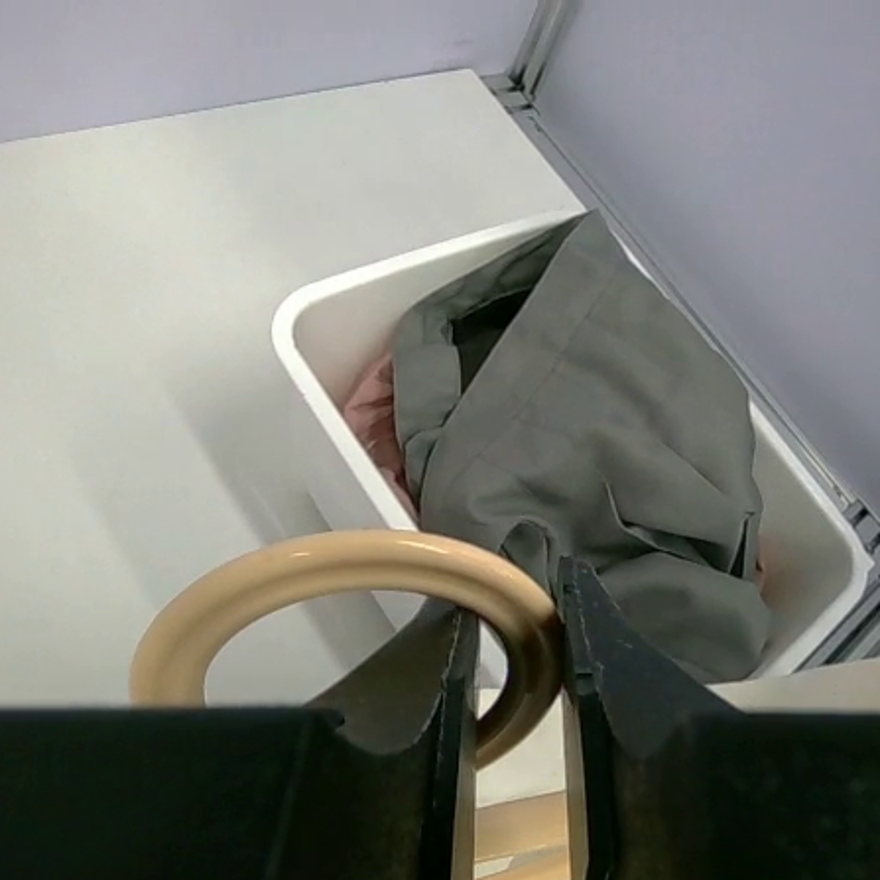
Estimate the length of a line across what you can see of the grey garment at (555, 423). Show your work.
Actual size ≈ 32.1 cm
Endpoints: (439, 289), (759, 658)
Apparent size = √((759 - 439)² + (658 - 289)²) = 488 px
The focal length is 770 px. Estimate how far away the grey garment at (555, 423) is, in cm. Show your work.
Depth = focal length · actual size / apparent size = 770 · 32.1 / 488 = 50.6 cm
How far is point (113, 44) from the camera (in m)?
0.594
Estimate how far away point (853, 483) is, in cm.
85.9
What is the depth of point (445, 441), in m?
0.483
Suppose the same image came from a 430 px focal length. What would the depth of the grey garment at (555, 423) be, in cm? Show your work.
Depth = focal length · actual size / apparent size = 430 · 32.1 / 488 = 28.3 cm
